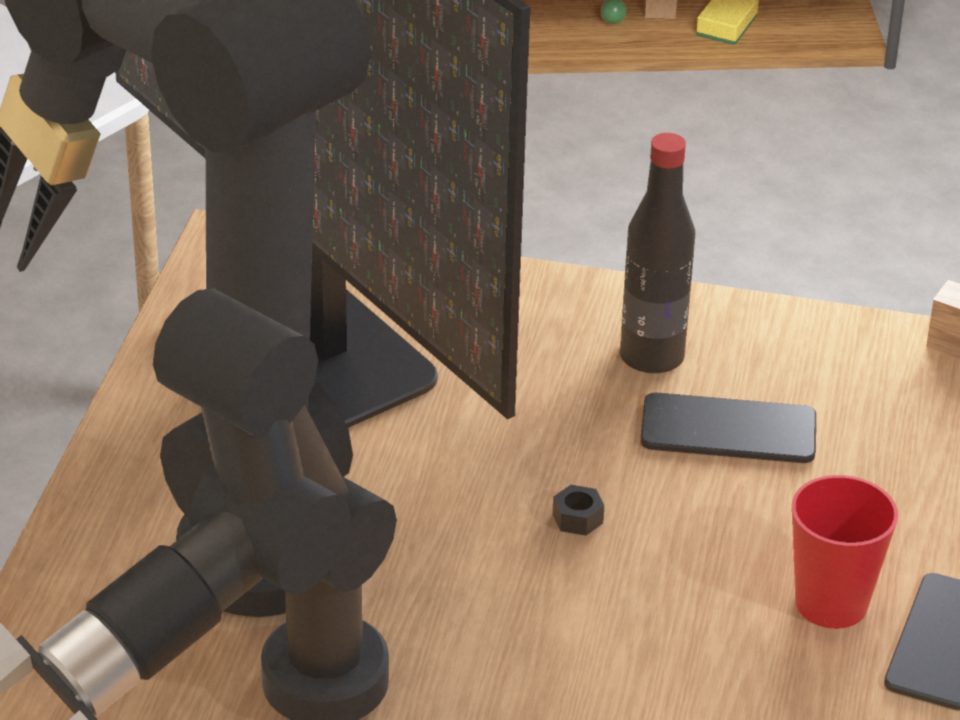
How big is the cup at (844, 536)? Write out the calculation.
True size ≈ 12.3 cm
Edge pixels: (844, 475), (844, 627)
Size in pixels = 627 − 475 = 152 px
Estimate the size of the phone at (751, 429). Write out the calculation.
True size ≈ 15.2 cm
Edge pixels: (642, 420), (815, 435)
Size in pixels = √((815 − 642)² + (435 − 420)²) = 174 px
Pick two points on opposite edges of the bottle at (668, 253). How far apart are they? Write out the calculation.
True size ≈ 6.0 cm
Edge pixels: (626, 250), (693, 255)
Size in pixels = √((693 − 626)² + (255 − 250)²) = 67 px
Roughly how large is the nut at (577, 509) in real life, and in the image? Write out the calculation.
True size ≈ 4.2 cm
Edge pixels: (553, 505), (603, 514)
Size in pixels = √((603 − 553)² + (514 − 505)²) = 51 px
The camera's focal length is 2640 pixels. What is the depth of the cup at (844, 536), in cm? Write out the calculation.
Distance = focal length × true size / size in pixels = 2640 × 12.3 / 152 = 213.6 cm
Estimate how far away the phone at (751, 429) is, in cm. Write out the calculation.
Distance = focal length × true size / size in pixels = 2640 × 15.2 / 174 = 230.6 cm
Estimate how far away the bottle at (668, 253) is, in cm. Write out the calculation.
Distance = focal length × true size / size in pixels = 2640 × 6.0 / 67 = 236.4 cm
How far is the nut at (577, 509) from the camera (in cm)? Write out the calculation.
Distance = focal length × true size / size in pixels = 2640 × 4.2 / 51 = 217.4 cm
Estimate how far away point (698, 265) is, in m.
3.597
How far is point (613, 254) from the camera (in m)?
3.613
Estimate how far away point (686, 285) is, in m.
2.347
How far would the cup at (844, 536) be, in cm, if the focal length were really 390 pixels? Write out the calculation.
Distance = focal length × true size / size in pixels = 390 × 12.3 / 152 = 31.6 cm
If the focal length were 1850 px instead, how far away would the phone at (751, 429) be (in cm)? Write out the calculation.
Distance = focal length × true size / size in pixels = 1850 × 15.2 / 174 = 161.6 cm
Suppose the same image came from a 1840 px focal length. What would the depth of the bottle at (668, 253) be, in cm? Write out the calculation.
Distance = focal length × true size / size in pixels = 1840 × 6.0 / 67 = 164.8 cm
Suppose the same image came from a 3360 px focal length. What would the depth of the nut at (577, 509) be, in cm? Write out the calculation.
Distance = focal length × true size / size in pixels = 3360 × 4.2 / 51 = 276.7 cm
